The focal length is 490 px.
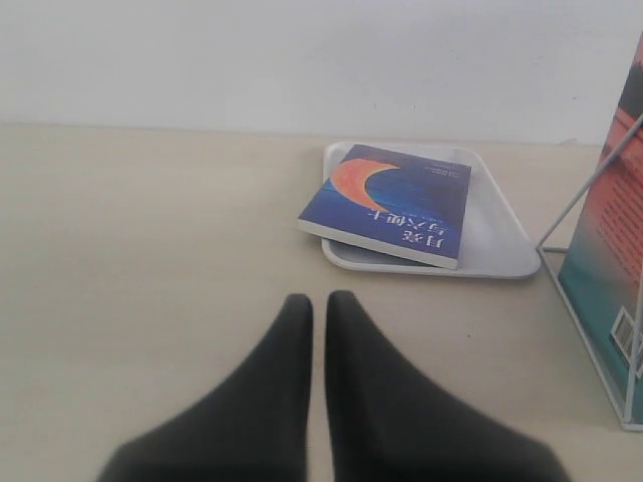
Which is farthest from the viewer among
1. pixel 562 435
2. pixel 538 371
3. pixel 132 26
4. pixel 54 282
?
pixel 132 26

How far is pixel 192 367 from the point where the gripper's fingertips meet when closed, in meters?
0.246

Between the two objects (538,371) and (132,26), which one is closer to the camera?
(538,371)

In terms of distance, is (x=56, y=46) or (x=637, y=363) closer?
(x=637, y=363)

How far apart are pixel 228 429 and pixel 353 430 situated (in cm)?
1.9

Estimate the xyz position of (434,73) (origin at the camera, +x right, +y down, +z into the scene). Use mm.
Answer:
(146, -184, 630)

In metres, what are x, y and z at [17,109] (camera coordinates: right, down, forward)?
(-0.398, -0.143, 0.659)

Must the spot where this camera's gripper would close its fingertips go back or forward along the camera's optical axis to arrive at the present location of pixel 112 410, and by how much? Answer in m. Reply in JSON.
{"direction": "forward", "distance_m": 0.190}

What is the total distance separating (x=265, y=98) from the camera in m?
0.647

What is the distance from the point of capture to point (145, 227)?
1.575 ft

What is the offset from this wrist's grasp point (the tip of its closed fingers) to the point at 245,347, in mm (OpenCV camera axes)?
(-55, 61, 235)

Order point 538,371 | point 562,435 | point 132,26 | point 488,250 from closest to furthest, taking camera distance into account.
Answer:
point 562,435
point 538,371
point 488,250
point 132,26

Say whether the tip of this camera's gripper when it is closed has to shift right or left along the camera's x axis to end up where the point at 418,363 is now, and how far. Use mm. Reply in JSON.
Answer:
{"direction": "right", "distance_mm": 68}

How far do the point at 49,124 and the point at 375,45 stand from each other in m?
0.444

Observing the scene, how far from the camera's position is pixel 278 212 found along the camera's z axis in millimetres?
510

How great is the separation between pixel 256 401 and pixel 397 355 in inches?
1.10

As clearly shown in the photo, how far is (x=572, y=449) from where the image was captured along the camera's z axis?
11.72 inches

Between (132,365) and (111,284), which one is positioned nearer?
(132,365)

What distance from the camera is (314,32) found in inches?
23.52

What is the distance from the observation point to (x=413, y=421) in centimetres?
6.4

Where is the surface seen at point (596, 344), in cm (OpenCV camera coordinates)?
(20.2, 9.2, 36.6)

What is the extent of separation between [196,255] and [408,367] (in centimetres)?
38.3

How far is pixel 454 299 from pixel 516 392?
0.092 meters

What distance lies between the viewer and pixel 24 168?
575 mm

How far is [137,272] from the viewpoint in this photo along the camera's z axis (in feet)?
1.383

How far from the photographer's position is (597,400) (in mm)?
328

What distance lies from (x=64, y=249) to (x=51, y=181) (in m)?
0.142
